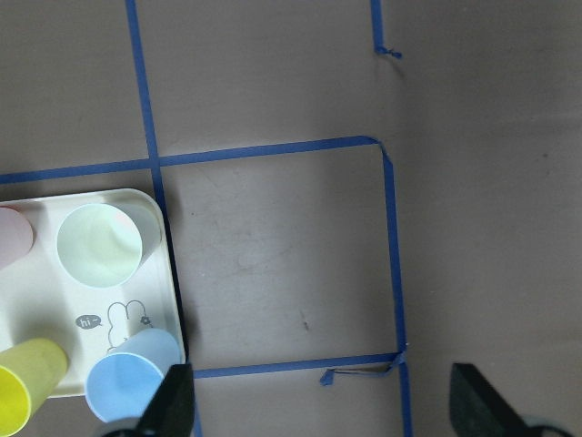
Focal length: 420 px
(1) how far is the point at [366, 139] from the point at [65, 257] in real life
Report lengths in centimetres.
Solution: The direct distance between the point at [65, 257] and the point at [366, 139] works out to 31 cm.
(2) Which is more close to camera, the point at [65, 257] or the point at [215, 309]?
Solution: Between the point at [215, 309] and the point at [65, 257], the nearer to the camera turns out to be the point at [65, 257].
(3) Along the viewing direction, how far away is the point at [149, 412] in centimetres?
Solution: The distance from the camera to the point at [149, 412] comes out to 11 cm.
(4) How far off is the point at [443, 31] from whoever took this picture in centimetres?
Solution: Seen from the camera, the point at [443, 31] lies at a depth of 41 cm.
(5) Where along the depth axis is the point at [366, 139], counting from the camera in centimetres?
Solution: The distance from the camera to the point at [366, 139] is 43 cm.
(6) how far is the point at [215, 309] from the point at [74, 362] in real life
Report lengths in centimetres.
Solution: The Euclidean distance from the point at [74, 362] to the point at [215, 309] measures 17 cm.
